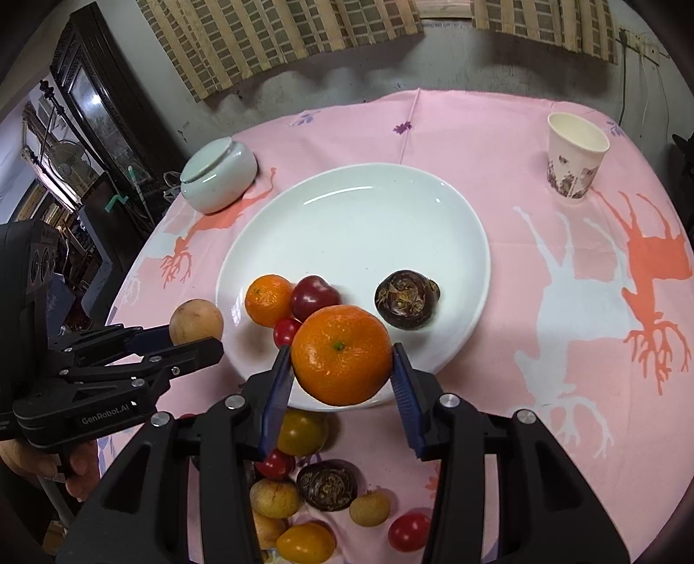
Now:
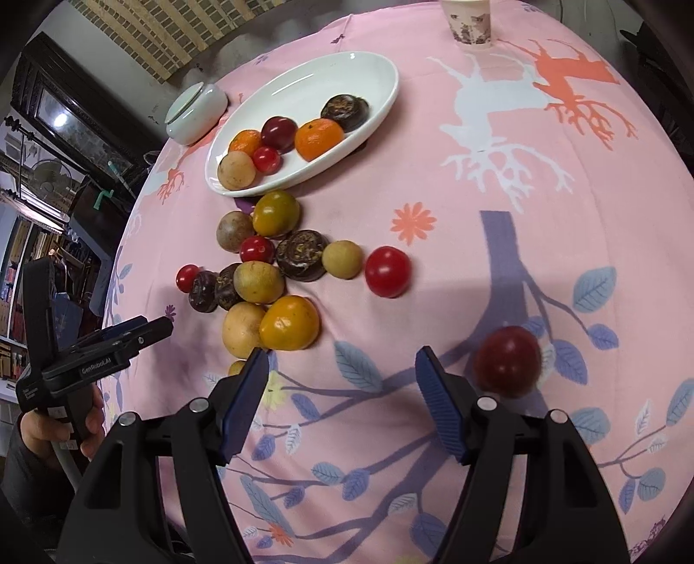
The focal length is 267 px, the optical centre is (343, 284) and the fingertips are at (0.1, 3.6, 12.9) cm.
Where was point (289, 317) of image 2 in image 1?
[306, 547]
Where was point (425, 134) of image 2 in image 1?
[496, 365]
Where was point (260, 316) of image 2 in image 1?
[276, 527]
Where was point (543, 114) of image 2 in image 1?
[620, 348]
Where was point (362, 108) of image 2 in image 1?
[432, 301]
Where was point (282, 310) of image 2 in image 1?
[301, 540]
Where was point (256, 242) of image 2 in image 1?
[275, 458]
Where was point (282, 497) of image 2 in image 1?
out of view
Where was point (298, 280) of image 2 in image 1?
[320, 509]
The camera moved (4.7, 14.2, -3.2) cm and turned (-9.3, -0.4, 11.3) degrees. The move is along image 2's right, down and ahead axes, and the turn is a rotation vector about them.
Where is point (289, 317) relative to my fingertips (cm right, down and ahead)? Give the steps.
In image 1: (306, 547)
Lens distortion: too large to triangulate
Estimated depth ~ 17.1 cm
Right of the camera ~ -3.6 cm
Down from the camera ~ 2.2 cm
Offset = (right, down, depth) - fingertips = (-3.6, 2.2, 17.1) - (0.1, 3.6, 12.9) = (-3.7, -1.4, 4.2) cm
Between the fingers? no
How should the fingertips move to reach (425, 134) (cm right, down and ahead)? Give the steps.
In image 1: (496, 365)
Lens distortion: too large to triangulate
Estimated depth ~ 20.4 cm
Right of the camera ~ 7.3 cm
Down from the camera ~ -13.4 cm
Offset = (right, down, depth) - fingertips = (7.3, -13.4, 20.4) - (0.1, 3.6, 12.9) = (7.2, -17.0, 7.5) cm
Between the fingers? no
